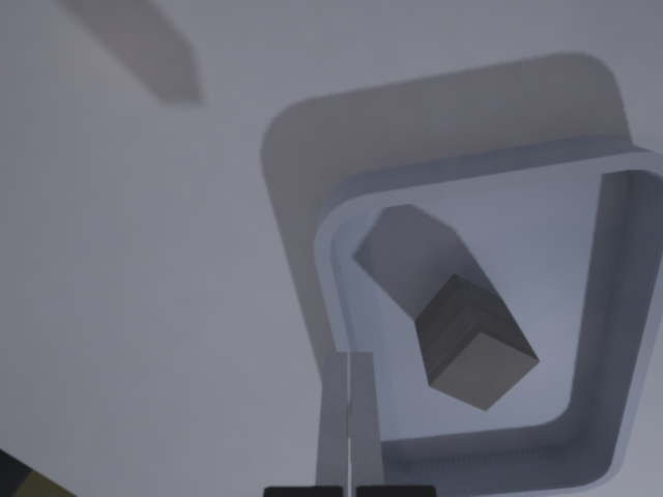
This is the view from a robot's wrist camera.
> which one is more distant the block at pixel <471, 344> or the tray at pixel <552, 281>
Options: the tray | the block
the tray
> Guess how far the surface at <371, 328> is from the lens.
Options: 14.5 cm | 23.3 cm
23.3 cm
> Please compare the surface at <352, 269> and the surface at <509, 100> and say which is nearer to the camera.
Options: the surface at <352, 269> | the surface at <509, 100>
the surface at <509, 100>
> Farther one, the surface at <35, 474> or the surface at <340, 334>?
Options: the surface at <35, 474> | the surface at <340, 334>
the surface at <35, 474>
